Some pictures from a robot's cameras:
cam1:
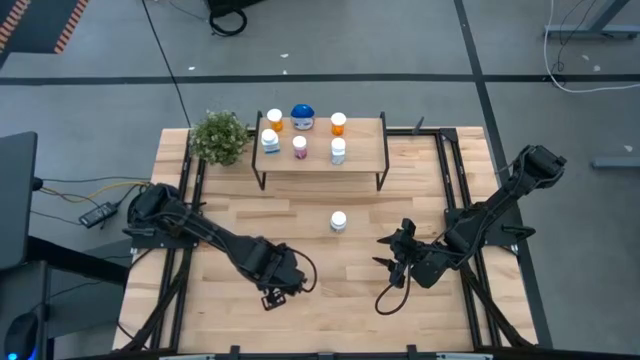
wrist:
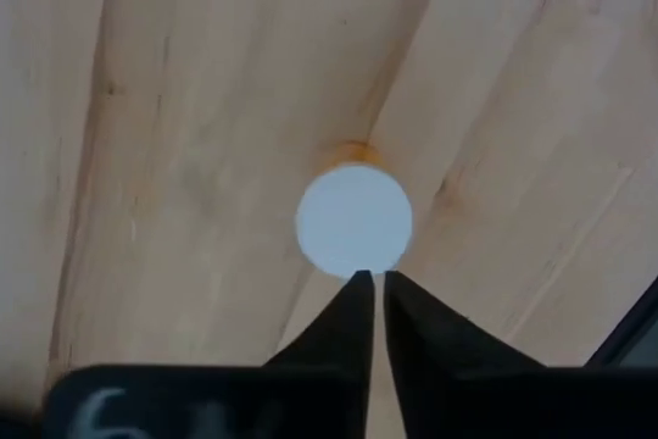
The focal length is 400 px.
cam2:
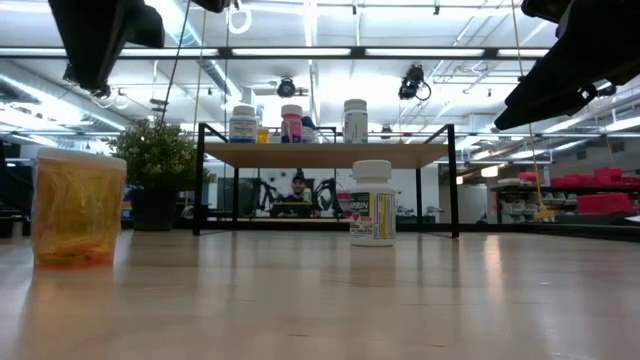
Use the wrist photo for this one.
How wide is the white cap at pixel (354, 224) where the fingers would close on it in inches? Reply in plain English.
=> The white cap at pixel (354, 224) is approximately 1.7 inches in width.
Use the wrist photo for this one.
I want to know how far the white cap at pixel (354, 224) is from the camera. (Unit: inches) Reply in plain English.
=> The camera is separated from the white cap at pixel (354, 224) by 5.8 inches.
